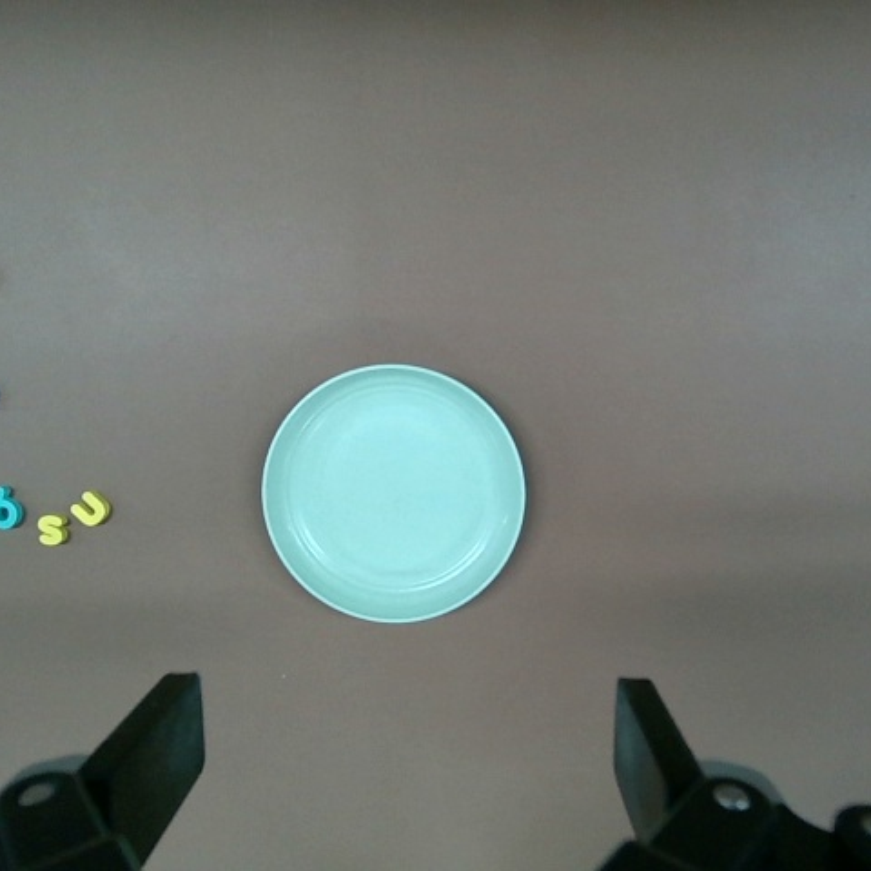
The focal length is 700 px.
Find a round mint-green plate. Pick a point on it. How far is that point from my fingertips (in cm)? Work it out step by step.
Where the fingertips would meet: at (415, 694), depth ≈ 16.4 cm
Round mint-green plate: at (394, 481), depth ≈ 55.1 cm
Forward = object depth − fingertip depth = 55.1 − 16.4 = 38.7 cm
Right of the fingertips ≈ -4.2 cm
Down from the fingertips ≈ -2.6 cm
Total distance = √(forward² + right² + down²) = √(38.7² + (-4.2)² + (-2.6)²) = 39.0 cm
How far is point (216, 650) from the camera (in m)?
0.576
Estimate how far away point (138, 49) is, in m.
0.522
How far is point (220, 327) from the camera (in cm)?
54.5
